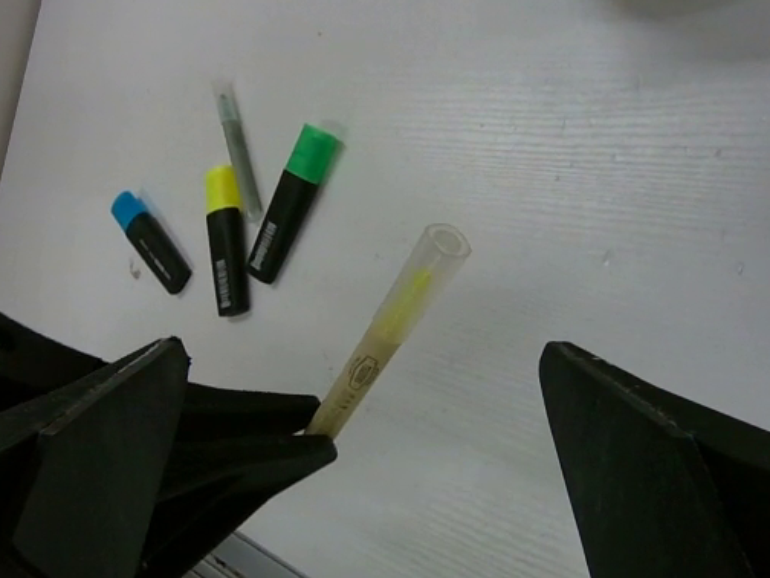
Along the gripper's forward direction, how far do the fingertips have left to the green-capped highlighter at x=315, y=149?
Options: 221 mm | 133 mm

221 mm

How far are you from the blue-capped highlighter at x=156, y=248? Measure from the fingertips.
Options: 859 mm | 546 mm | 346 mm

346 mm

Is the green-capped highlighter at x=315, y=149 leftwards compared to the claw?
Options: No | Yes

Yes

